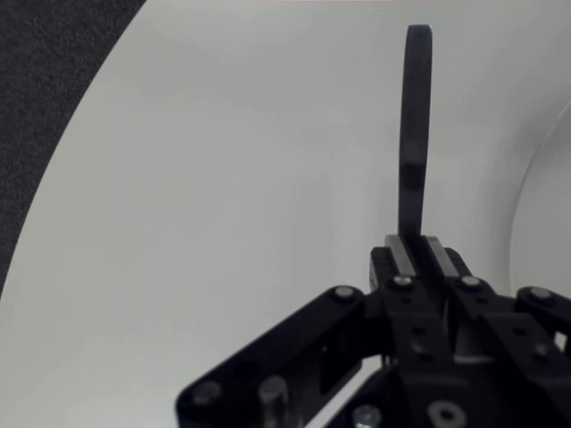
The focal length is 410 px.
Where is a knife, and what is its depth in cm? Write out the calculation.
Pixel: (416, 113)
Edges: (409, 237), (419, 25)
Size in pixels = √((419 - 409)² + (237 - 25)²) = 212 px
Actual size ≈ 8.4 cm
Depth = focal length × actual size / size in pixels = 410 × 8.4 / 212 = 16.2 cm
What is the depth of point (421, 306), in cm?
10.9
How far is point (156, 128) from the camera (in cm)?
29.0
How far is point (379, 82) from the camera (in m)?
0.24
